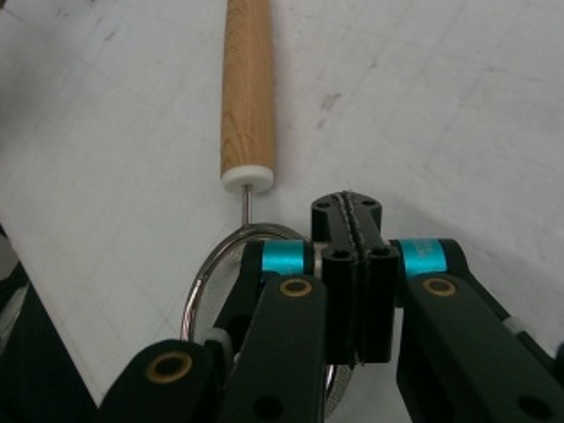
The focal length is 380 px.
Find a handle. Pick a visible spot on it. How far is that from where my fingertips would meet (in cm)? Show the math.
Where the fingertips would meet: at (333, 233), depth: about 11.2 cm
Handle: at (247, 87), depth: about 15.4 cm
Forward = object depth - fingertip depth = 15.4 - 11.2 = 4.2 cm
Right of the fingertips: about -3.1 cm
Down from the fingertips: about -5.6 cm
Distance = sqrt(forward^2 + right^2 + down^2) = sqrt(4.2^2 + (-3.1)^2 + (-5.6)^2) = 7.7 cm
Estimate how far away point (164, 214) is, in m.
0.179
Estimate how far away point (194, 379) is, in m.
0.052
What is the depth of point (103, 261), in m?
0.192
